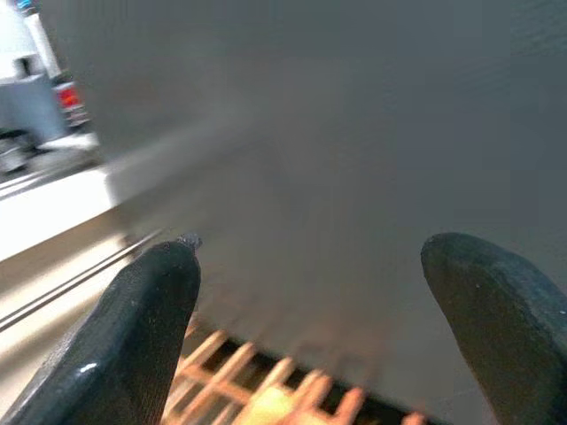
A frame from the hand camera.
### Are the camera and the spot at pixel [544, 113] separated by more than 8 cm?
Yes

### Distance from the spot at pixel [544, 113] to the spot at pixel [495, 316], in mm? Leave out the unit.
109

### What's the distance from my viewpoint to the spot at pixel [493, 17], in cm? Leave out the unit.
13.5

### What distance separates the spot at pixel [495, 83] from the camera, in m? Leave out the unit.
0.144

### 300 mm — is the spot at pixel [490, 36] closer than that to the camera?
Yes

